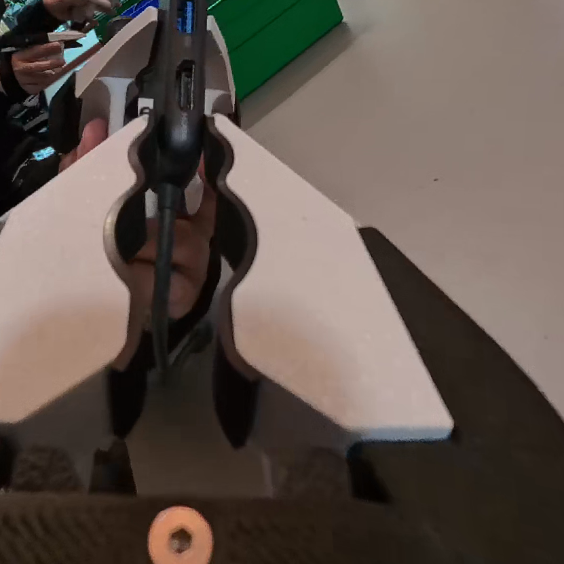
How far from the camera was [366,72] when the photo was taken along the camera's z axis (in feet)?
1.50

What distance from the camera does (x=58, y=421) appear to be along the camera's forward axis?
67 mm

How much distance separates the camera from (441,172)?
1.019 ft

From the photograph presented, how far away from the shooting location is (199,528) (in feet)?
0.19

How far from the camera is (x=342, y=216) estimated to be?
99 mm

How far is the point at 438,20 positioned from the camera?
1.507 ft

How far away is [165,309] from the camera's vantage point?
15.4 centimetres

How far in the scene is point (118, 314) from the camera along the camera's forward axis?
0.08 metres

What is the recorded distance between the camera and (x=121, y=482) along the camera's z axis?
25.7 centimetres
